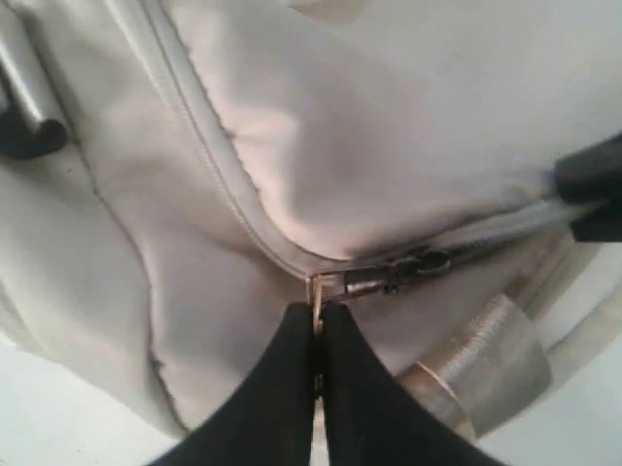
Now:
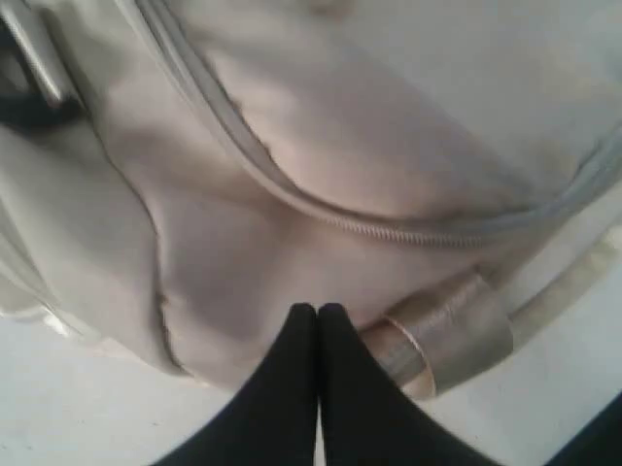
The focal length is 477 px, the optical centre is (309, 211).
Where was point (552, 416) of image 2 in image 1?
[577, 453]
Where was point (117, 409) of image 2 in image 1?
[105, 433]
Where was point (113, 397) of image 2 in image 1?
[101, 420]
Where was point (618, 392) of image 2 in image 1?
out of view
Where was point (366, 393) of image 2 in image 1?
on the gripper
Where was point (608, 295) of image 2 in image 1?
out of view
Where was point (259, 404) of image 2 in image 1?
on the gripper
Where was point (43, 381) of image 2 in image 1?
[26, 400]
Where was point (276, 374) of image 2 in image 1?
on the gripper
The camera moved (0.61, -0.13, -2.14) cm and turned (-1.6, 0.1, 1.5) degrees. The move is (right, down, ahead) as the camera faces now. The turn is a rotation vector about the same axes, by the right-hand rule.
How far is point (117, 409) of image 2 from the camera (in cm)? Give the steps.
Match in image 1: (105, 433)
Lens distortion: small
Without the rotation = (105, 433) rotated by (1.6, -0.1, -1.5) degrees = (112, 422)
Parallax in y = 422 − 409 = 13 px
Pixels from centre = 422 − 211 = 211 px
Depth = (focal length × move down − pixels from centre × move ahead) ÷ parallax = (477 × (-0.13) − 211 × (-2.14)) ÷ 13 = (-62.01 − (-451.54)) ÷ 13 = 389.53 ÷ 13 = 30.0 cm
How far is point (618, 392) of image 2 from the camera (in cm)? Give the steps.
Match in image 1: out of view, so can't triangulate
Depth ≈ 32.9 cm
